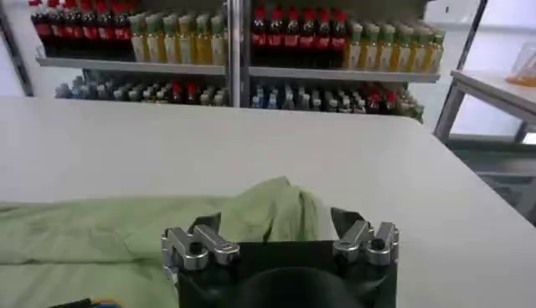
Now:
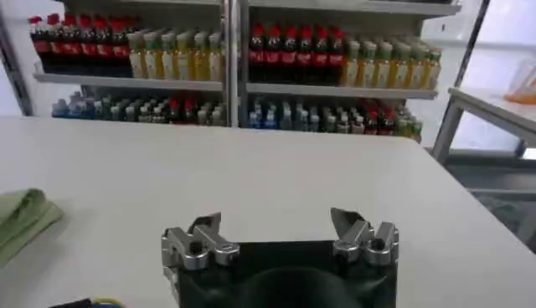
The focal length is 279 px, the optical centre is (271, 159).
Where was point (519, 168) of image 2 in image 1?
[520, 153]
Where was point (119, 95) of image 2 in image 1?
[121, 80]
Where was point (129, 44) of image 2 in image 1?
[131, 27]
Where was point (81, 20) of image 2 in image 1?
[82, 3]
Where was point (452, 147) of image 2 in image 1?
[452, 132]
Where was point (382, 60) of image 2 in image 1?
[384, 43]
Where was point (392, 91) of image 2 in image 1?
[394, 74]
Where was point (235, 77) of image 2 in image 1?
[238, 61]
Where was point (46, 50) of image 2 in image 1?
[47, 33]
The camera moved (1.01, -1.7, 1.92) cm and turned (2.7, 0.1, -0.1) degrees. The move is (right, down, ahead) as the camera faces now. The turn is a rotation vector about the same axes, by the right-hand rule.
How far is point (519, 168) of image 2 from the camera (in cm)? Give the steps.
Same point in image 1: (520, 153)
Lens distortion: small
With the camera's turn undone = (520, 153) rotated by (-2.7, -0.1, 0.1) degrees = (519, 167)
Parallax in y = 167 − 168 = -1 px, too small to triangulate
Depth by eye ≈ 217.8 cm
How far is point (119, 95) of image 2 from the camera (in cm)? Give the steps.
Same point in image 1: (121, 80)
Lens distortion: small
With the camera's turn undone = (121, 80) rotated by (-2.7, -0.1, 0.1) degrees = (122, 94)
Parallax in x = 122 − 119 = 3 px, too small to triangulate
Depth by eye ≈ 149.0 cm
